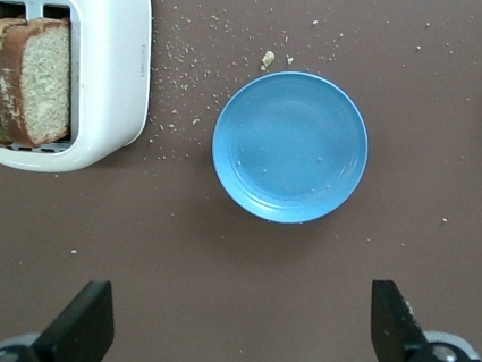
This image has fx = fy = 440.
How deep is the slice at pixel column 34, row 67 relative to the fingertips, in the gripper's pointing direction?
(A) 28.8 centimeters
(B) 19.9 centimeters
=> B
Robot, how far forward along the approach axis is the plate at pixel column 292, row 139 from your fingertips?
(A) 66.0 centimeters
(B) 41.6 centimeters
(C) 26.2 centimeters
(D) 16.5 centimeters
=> B
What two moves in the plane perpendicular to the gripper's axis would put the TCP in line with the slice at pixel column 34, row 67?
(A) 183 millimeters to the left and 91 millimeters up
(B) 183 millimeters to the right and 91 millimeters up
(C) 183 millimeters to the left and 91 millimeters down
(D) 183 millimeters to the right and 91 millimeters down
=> A
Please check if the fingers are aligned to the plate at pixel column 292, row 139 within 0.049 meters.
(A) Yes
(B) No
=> A
